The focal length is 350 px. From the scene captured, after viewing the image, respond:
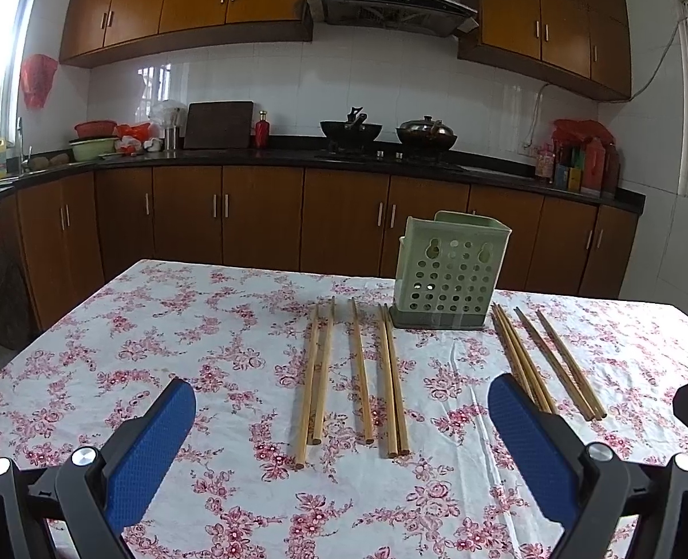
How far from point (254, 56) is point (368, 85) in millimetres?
716

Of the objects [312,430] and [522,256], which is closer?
[312,430]

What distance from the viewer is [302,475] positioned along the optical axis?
0.225 meters

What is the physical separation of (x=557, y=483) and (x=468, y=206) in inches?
63.70

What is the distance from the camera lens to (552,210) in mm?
1538

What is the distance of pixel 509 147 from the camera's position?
6.410ft

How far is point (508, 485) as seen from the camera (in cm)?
21.8

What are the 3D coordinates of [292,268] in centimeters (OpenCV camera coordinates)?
(-24.1, -5.4, 165.7)

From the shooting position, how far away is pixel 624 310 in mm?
557

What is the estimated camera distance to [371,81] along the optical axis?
1829 mm

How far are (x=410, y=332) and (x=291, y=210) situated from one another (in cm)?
121.8

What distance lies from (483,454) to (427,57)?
214.5 cm

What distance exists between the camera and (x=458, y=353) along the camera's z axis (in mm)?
392

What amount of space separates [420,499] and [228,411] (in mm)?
173

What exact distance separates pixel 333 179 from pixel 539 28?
1466 millimetres

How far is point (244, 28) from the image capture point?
147.5cm

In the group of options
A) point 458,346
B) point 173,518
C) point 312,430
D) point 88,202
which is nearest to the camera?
point 173,518

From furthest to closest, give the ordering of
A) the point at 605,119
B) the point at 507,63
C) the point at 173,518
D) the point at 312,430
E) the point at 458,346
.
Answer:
the point at 605,119, the point at 507,63, the point at 458,346, the point at 312,430, the point at 173,518

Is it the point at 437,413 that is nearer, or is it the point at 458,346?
the point at 437,413

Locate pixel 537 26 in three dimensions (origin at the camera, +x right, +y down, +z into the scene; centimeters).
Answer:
(105.8, -138.2, 134.3)

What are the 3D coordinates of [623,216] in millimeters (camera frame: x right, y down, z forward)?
(1601, -359, 1532)

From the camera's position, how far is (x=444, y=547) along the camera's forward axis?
0.172 metres
